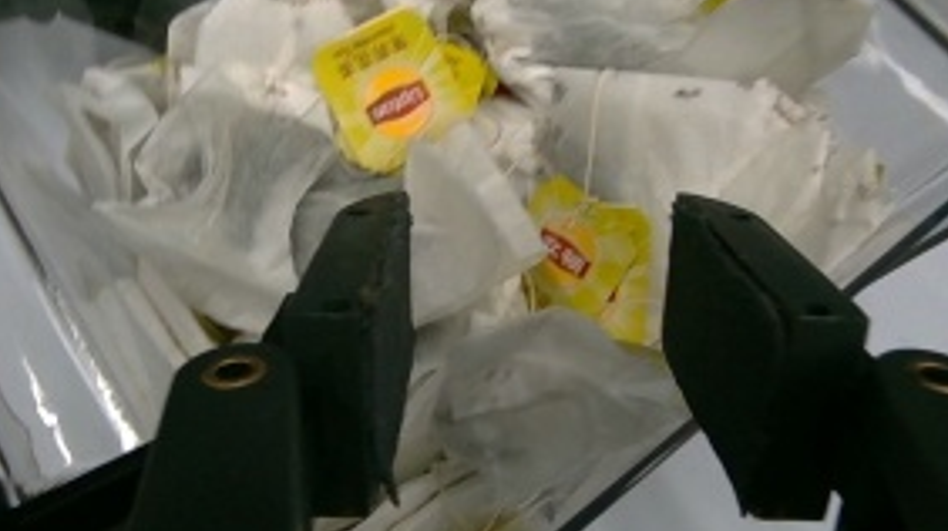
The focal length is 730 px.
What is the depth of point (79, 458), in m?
0.174
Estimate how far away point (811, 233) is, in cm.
14.6
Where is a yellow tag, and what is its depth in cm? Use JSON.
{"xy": [395, 95], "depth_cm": 16.2}
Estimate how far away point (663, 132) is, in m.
0.150
